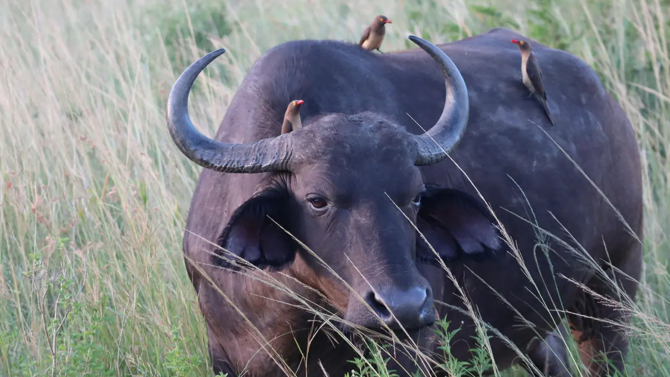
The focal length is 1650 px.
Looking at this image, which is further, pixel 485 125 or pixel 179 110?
pixel 485 125

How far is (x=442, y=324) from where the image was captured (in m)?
6.41

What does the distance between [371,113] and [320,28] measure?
11.2 m

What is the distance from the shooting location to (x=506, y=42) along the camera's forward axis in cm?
1086

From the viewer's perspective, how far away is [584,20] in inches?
678

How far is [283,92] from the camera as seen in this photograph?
7669mm

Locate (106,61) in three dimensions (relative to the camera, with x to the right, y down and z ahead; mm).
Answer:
(-2236, -1243, 16115)

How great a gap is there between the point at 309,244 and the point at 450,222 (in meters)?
0.95

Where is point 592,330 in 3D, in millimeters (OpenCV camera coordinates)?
(1646, 904, 10519)

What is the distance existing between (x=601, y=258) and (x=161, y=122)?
4.32m

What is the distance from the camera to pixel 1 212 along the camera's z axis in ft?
31.4

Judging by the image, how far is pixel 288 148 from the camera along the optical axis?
6.67 meters

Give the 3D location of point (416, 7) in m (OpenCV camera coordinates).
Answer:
(0.95, -2.11, 19.22)

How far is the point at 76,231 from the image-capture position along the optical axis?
1064 centimetres

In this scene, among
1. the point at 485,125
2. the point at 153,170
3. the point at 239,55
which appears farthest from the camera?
the point at 239,55

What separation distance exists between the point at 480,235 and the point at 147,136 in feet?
18.8

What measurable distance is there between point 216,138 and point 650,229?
15.9ft

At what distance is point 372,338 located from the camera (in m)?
6.91

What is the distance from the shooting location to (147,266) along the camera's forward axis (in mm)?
8493

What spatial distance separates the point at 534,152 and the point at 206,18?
9397mm

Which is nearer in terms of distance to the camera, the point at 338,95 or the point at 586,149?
the point at 338,95

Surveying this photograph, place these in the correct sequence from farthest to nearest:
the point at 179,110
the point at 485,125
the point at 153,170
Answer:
1. the point at 153,170
2. the point at 485,125
3. the point at 179,110
